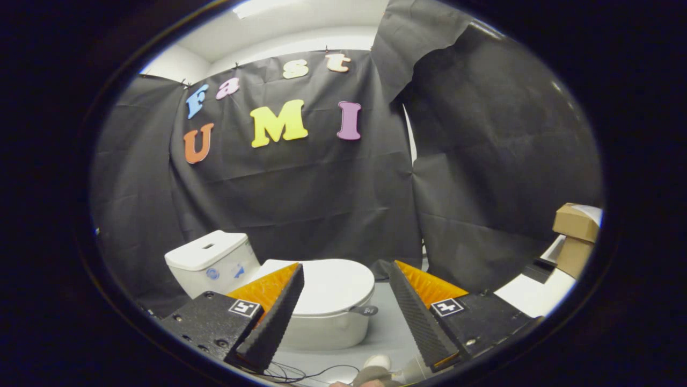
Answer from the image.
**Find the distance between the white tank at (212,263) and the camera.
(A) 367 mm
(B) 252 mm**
A

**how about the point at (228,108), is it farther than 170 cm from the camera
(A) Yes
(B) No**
B

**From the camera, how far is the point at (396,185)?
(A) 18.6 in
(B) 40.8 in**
B

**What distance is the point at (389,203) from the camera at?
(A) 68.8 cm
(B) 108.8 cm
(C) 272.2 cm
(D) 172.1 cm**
B

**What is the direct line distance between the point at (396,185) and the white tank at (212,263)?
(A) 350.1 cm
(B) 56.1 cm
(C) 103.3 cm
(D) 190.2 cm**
C

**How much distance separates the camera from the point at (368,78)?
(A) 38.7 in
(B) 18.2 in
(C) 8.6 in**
A

